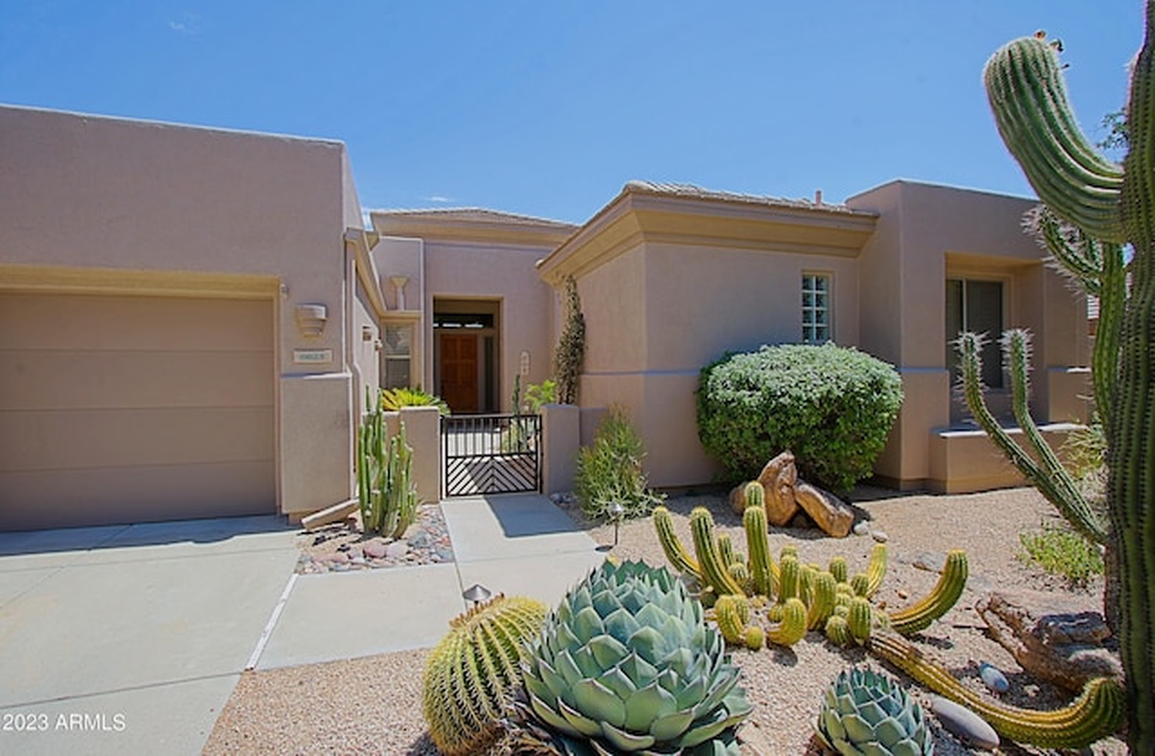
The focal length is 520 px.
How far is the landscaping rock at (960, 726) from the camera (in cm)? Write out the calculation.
Edge pixels: (929, 705), (999, 745)
Real span: about 41.2 cm
Span in pixels = sqrt((999 - 929)^2 + (745 - 705)^2) = 81 px
Distance from the camera = focal length * real span / span in pixels = 520 * 41.2 / 81 = 264.5 cm
